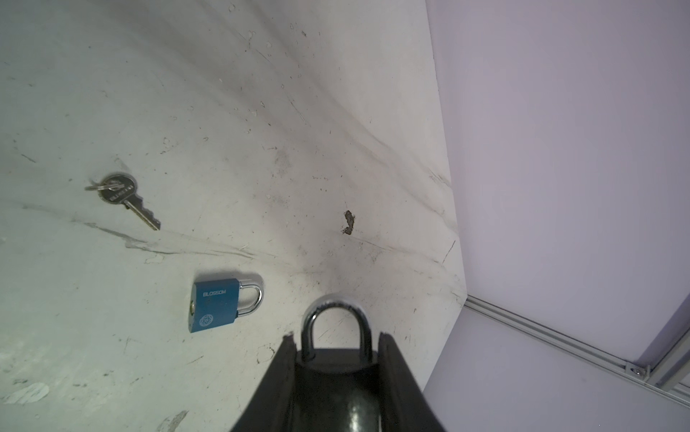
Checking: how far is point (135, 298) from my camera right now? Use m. That's 0.175 metres.
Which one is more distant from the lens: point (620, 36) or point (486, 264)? Point (486, 264) sits farther back.
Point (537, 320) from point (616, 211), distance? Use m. 0.414 metres or so.
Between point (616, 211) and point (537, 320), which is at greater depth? Point (537, 320) is further away.
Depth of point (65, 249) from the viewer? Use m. Depth: 0.147 metres.
